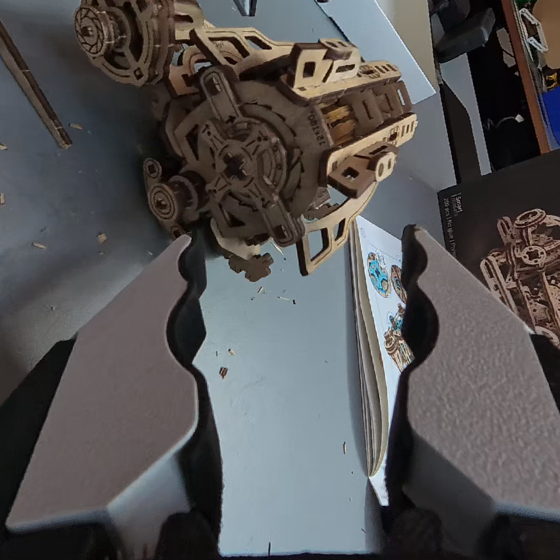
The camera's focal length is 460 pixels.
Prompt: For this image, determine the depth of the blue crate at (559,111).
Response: 183.8 centimetres

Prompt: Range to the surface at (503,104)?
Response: 172.4 centimetres

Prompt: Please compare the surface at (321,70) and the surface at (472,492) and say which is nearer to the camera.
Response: the surface at (472,492)

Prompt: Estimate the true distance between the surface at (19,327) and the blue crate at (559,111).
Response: 223.2 centimetres

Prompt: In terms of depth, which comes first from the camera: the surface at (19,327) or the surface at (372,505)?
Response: the surface at (19,327)

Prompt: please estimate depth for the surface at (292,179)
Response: 12.8 centimetres

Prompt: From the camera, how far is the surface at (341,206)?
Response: 14.3 centimetres

